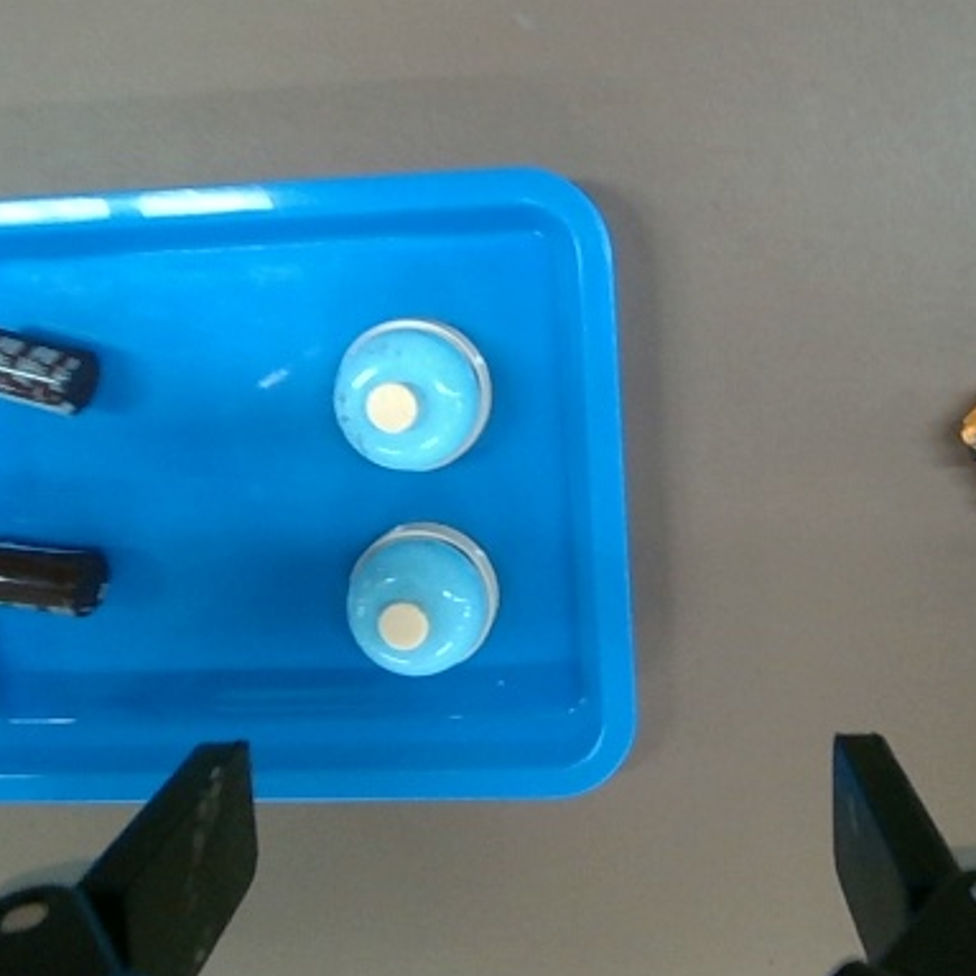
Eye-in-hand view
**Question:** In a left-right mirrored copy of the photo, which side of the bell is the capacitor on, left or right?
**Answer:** right

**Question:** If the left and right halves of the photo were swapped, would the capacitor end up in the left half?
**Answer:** no

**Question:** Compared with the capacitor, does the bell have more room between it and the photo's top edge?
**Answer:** no

